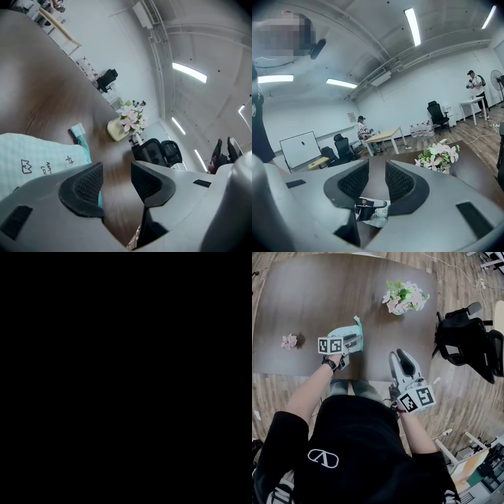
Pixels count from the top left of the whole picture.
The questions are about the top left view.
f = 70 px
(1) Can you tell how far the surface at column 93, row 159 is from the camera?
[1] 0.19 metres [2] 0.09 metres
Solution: [1] 0.19 metres
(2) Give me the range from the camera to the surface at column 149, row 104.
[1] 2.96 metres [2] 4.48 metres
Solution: [2] 4.48 metres
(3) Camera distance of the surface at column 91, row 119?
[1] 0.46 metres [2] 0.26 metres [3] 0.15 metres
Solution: [2] 0.26 metres
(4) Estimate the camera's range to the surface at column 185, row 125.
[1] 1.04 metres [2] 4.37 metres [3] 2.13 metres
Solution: [2] 4.37 metres
